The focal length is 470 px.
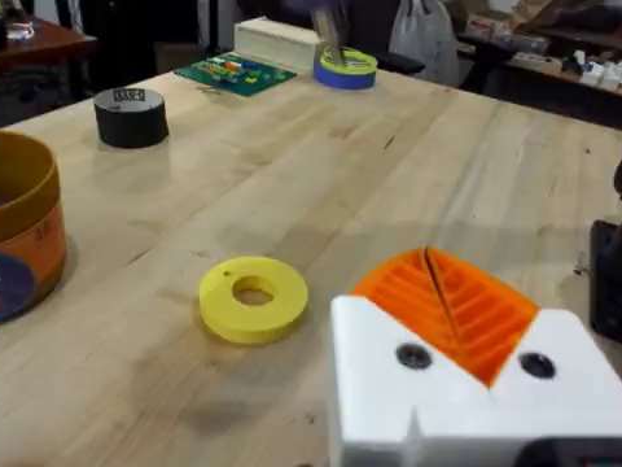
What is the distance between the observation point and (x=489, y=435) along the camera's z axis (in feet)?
0.27

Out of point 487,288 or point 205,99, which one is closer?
point 487,288

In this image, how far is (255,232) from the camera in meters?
0.48

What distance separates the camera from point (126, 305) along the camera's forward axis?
381 mm

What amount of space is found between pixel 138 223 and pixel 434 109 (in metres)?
0.58

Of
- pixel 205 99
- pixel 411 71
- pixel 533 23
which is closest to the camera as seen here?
pixel 205 99

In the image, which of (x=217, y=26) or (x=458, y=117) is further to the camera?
(x=217, y=26)

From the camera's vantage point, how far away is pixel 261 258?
1.385 feet

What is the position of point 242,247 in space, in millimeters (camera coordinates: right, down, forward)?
(-66, 13, 460)

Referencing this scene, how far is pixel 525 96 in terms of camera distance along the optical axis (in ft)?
6.22

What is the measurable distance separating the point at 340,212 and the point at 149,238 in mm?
205

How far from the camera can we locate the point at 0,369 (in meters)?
0.32

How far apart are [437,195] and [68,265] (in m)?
0.41

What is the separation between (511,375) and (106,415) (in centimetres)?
27.7

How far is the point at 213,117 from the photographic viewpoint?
0.70 m

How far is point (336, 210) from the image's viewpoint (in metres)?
0.53

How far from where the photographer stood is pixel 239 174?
573 millimetres

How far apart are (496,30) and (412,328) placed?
1.98m

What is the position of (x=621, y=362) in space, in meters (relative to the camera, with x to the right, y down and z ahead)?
(0.255, 0.106, 0.388)

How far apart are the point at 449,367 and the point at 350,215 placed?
0.42m

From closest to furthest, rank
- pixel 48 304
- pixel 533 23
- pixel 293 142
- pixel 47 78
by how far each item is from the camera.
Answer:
1. pixel 48 304
2. pixel 293 142
3. pixel 533 23
4. pixel 47 78

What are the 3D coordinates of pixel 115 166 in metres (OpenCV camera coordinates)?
(-0.230, -0.079, 0.556)

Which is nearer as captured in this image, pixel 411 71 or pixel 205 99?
pixel 205 99
